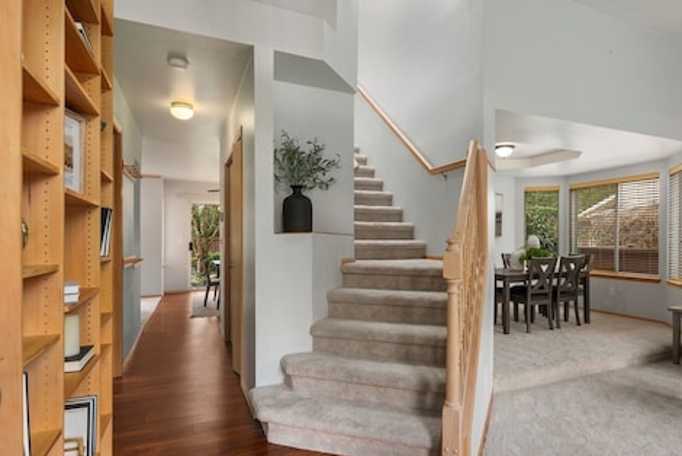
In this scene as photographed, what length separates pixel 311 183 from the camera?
146 inches

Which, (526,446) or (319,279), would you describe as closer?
(526,446)

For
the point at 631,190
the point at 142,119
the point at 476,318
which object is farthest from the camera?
the point at 631,190

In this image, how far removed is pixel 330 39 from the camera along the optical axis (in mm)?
3128

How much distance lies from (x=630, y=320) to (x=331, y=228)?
4.66m

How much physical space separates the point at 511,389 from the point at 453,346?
6.09 feet

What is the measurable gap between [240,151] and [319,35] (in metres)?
1.15

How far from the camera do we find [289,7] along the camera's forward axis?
9.78 ft

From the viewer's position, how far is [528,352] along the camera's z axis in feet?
13.1

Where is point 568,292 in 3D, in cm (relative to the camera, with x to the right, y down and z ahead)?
(291, 82, 507)

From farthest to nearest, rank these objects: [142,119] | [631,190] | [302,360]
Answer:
[631,190] → [142,119] → [302,360]

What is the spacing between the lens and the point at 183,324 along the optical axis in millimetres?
6292

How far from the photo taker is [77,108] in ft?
6.11

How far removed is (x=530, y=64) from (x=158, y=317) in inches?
248

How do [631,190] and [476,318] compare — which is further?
[631,190]

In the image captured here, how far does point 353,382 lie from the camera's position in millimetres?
2671

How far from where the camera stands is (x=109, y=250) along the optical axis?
237cm

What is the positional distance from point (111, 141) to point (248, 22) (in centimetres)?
123

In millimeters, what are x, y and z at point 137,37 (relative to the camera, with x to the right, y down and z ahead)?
(-1299, -1235, 2815)

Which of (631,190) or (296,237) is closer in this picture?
(296,237)

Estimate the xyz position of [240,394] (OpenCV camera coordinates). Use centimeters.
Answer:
(-78, 131, 341)

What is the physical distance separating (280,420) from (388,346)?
807mm

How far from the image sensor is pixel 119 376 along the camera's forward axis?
3.86 meters
